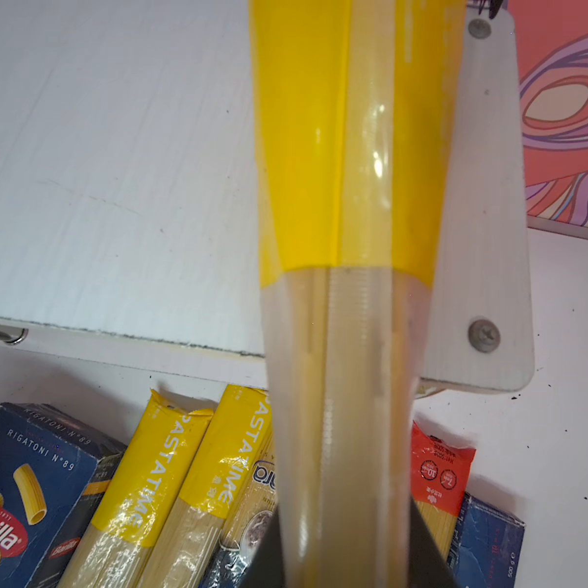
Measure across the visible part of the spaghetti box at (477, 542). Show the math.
True size ~ 7.6 cm
Edges: (453, 538), (519, 551)
Apparent size = sqrt((519 - 453)**2 + (551 - 538)**2) = 67 px
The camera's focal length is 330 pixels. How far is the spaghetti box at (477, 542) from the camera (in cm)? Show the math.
Distance from the camera = focal length * true size / apparent size = 330 * 7.6 / 67 = 37.4 cm
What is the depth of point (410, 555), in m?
0.061
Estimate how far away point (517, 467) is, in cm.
43.6
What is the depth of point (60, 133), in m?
0.158
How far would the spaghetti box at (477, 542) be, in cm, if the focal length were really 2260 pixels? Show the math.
Distance from the camera = focal length * true size / apparent size = 2260 * 7.6 / 67 = 256.4 cm
